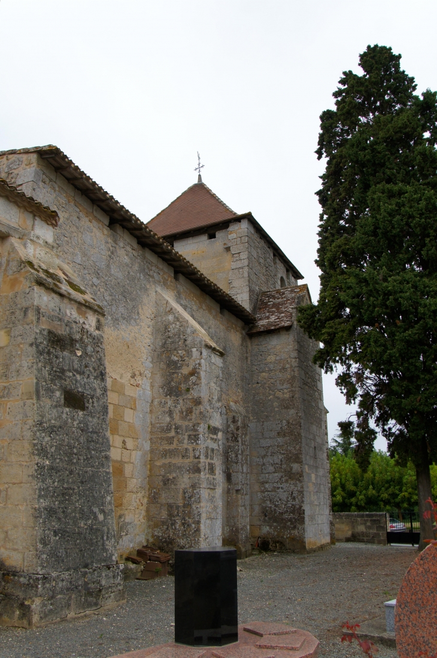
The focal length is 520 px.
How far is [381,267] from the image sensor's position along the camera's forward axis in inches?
421

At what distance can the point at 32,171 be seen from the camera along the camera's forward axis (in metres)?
6.96

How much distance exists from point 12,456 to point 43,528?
735 millimetres

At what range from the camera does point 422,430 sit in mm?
9742

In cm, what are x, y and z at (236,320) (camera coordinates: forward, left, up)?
(1316, -45, 21)

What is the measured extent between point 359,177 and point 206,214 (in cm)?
553

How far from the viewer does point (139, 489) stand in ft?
27.1

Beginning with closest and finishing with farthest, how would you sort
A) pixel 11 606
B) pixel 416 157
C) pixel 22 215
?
pixel 11 606 → pixel 22 215 → pixel 416 157

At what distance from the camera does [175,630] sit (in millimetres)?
3936

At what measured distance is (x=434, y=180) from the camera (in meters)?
10.9

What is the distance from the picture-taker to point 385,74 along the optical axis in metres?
13.0

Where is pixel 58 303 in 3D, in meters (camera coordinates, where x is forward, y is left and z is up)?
(5.64, 1.75, 0.28)

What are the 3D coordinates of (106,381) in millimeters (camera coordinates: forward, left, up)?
(6066, 1321, -617)

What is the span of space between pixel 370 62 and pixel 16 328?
11849 millimetres

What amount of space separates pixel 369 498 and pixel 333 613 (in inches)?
773

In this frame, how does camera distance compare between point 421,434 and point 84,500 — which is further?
point 421,434

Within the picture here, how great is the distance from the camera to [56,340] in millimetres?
5461

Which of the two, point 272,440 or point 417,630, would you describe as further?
point 272,440

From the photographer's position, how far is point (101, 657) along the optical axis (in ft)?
12.6

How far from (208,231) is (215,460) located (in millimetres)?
8429

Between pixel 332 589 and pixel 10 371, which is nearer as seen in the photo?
pixel 10 371

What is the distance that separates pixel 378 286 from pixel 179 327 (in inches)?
160

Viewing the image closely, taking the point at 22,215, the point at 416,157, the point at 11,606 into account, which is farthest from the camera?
the point at 416,157
